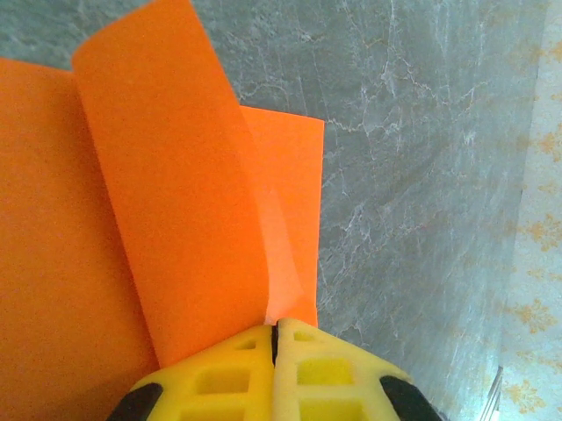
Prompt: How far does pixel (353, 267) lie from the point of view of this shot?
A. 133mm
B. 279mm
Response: A

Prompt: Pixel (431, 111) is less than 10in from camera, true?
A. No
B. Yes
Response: B

